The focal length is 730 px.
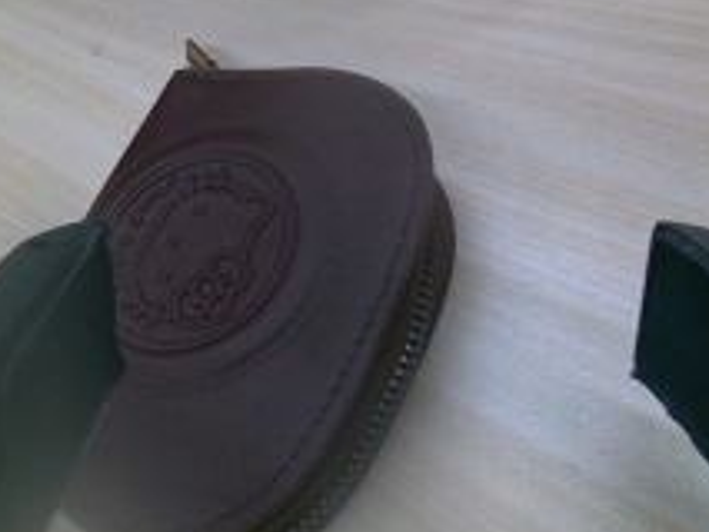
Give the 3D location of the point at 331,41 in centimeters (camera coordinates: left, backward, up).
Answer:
(0.7, -20.4, 6.5)

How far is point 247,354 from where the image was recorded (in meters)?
0.138

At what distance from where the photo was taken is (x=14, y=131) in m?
0.234

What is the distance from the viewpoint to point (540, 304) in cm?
15.4

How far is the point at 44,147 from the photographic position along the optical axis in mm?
225

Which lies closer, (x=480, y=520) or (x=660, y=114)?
(x=480, y=520)

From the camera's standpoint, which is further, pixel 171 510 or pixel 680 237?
pixel 171 510

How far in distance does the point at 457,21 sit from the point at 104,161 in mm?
111

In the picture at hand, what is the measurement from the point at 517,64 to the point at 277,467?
0.375 feet

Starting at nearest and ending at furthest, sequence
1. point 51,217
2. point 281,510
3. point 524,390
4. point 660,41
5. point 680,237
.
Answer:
point 680,237
point 281,510
point 524,390
point 660,41
point 51,217

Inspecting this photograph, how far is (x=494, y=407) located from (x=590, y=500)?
0.024m

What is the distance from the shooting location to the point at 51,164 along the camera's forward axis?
0.724 ft

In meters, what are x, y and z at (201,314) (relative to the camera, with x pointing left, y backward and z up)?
(0.031, -0.145, -0.010)

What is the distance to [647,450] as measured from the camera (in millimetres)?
136

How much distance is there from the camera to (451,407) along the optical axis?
0.151m

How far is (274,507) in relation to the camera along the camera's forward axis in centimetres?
12.5

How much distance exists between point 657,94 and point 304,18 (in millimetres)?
102

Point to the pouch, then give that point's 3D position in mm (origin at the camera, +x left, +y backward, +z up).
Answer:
(274, 300), at (16, -142, -7)
